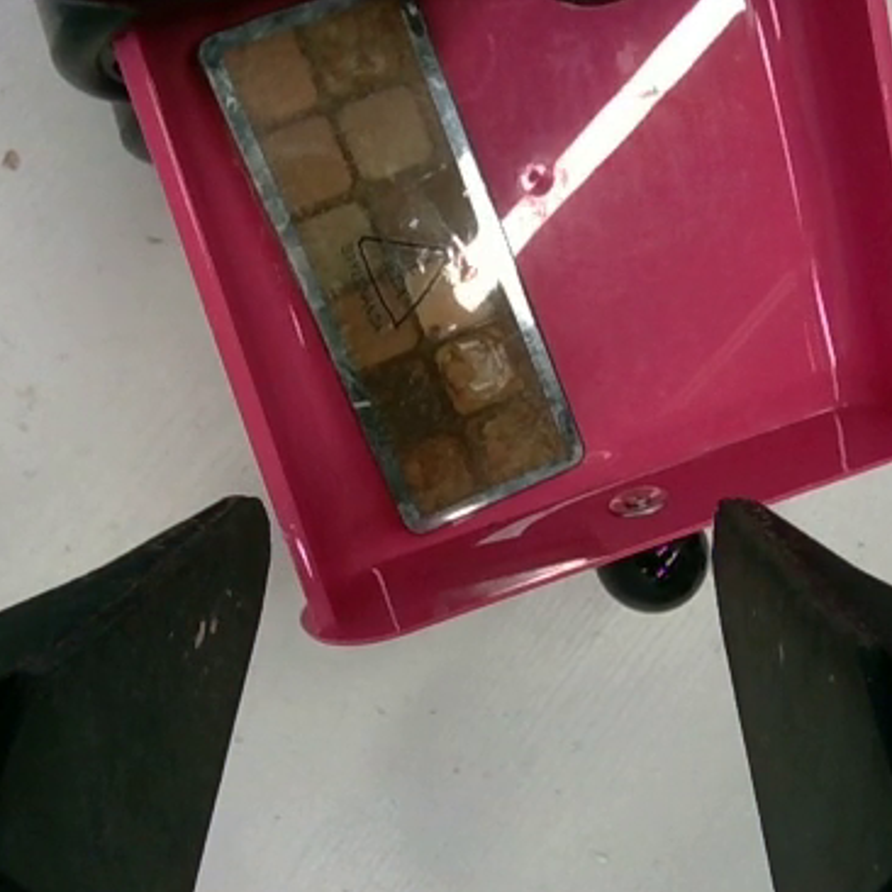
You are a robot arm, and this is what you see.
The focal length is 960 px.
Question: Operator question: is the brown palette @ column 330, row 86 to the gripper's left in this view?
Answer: yes

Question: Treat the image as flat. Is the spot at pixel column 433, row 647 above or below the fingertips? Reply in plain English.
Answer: In the image, the spot at pixel column 433, row 647 is below the fingertips.

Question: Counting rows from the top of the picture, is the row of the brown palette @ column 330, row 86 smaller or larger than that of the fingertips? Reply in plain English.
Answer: The row number is smaller for the brown palette @ column 330, row 86.

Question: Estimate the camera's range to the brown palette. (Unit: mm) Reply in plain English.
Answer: I'd say 219 mm.

